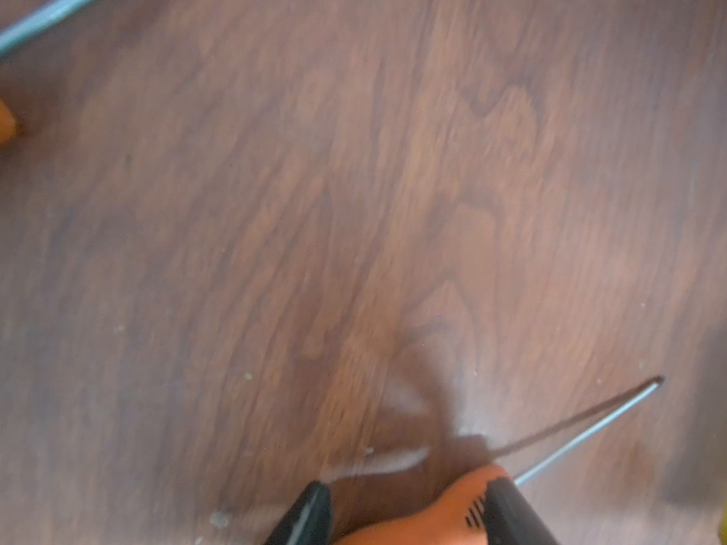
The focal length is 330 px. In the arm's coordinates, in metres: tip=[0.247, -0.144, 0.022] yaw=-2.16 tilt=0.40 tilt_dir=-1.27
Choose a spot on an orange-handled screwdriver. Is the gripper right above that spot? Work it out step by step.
Orange-handled screwdriver: at (421, 530)
Where the gripper would land: (401, 464)
Offset right in the image ≈ 0.003 m
Offset up in the image ≈ -0.009 m
Image right, in the arm's axes = (cos(yaw), sin(yaw)) = (cos(-2.16), sin(-2.16)) = (-0.556, -0.831)
Image up, in the arm's axes = (-sin(yaw), cos(yaw)) = (0.831, -0.556)
Move = offset right × image right + offset up × image up = 0.003 × (-0.556, -0.831) + (-0.009) × (0.831, -0.556) = (-0.009, 0.003) m
Goal = tip + move = (0.247, -0.144) + (-0.009, 0.003) = (0.238, -0.141) m
Distance to move = √((-0.009)² + 0.003²) = 0.009 m
Lined up (within 0.02 m)? 0.009 < 0.02, so yes
